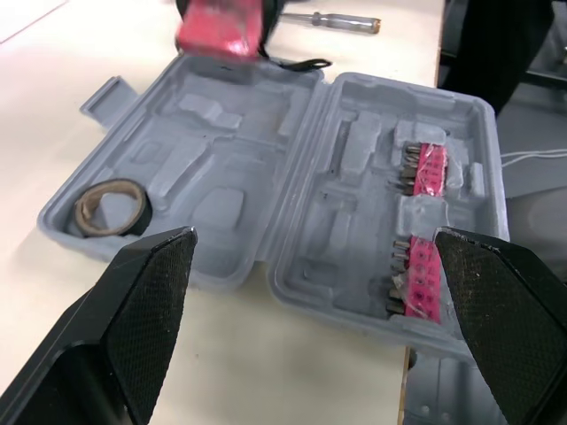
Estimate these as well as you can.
distance from the surface at (532, 367) to the surface at (298, 87)? -> I'd say 25.5 cm.
What's the depth of the surface at (425, 37) in this frame? -> That's 35.5 cm.
Where along the depth axis is the surface at (208, 178), counting from the camera? -> 22.0 cm, roughly.
how far behind the surface at (465, 212), depth-wise, is the surface at (298, 87)? -> The surface at (298, 87) sits 7.0 cm further back.
Which of these is closer to the viewer: the surface at (377, 136) or the surface at (532, 367)? -> Pretty sure it's the surface at (532, 367).
Tell me how far into the scene the surface at (131, 407) sits, measured from the camera. -> It's 6.2 cm away.
